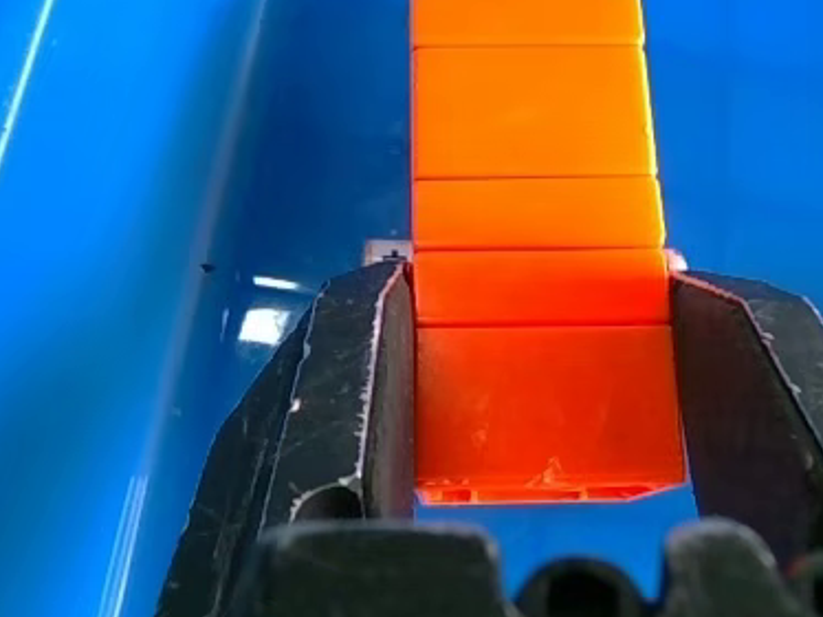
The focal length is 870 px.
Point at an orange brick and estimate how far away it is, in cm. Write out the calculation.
Position in the image: (520, 212)
Opposite edges: (414, 214), (661, 212)
Span in pixels = sqrt((661 - 414)**2 + (214 - 212)**2) = 247 px
Real span ~ 3.0 cm
Depth = focal length * real span / span in pixels = 870 * 3.0 / 247 = 10.6 cm
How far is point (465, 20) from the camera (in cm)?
11.4
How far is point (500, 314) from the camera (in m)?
0.101
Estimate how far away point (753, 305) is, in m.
0.083
